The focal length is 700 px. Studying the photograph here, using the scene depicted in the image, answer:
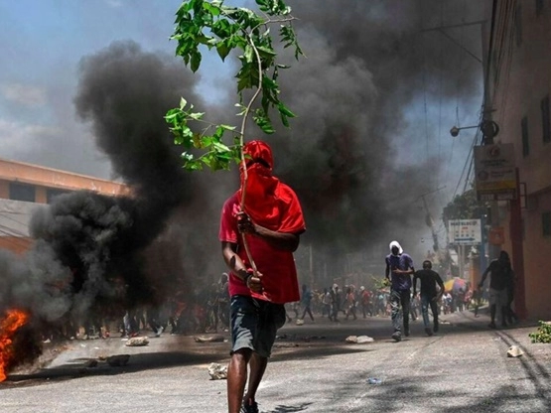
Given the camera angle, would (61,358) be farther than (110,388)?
Yes

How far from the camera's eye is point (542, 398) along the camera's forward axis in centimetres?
435

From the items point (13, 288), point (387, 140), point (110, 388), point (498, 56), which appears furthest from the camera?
point (498, 56)

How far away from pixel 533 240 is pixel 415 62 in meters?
5.16

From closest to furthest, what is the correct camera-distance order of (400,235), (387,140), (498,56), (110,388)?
1. (110,388)
2. (387,140)
3. (498,56)
4. (400,235)

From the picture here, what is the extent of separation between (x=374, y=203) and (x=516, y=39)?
20.3 ft

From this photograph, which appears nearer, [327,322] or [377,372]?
[377,372]

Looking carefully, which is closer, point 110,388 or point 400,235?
point 110,388

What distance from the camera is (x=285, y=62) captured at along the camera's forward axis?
13436 mm

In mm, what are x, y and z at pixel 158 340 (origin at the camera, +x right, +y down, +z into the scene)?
(-2144, 2445, 12888)

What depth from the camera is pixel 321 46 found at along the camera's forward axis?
13.9 meters

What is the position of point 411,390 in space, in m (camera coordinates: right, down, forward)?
(0.97, 1.31, 5.00)

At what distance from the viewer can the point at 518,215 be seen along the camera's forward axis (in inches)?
673

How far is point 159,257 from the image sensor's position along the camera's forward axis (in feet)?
33.9

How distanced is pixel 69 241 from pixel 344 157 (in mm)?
5645

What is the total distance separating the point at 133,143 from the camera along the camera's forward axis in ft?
35.2

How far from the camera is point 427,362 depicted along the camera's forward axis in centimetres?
674

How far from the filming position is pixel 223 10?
402cm

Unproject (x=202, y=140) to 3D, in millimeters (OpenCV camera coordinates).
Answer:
(-408, -367, 3910)

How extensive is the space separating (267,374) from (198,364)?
4.82 feet

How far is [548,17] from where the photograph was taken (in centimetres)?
1409

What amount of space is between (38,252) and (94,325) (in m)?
1.17

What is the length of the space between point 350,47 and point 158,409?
11.7 m
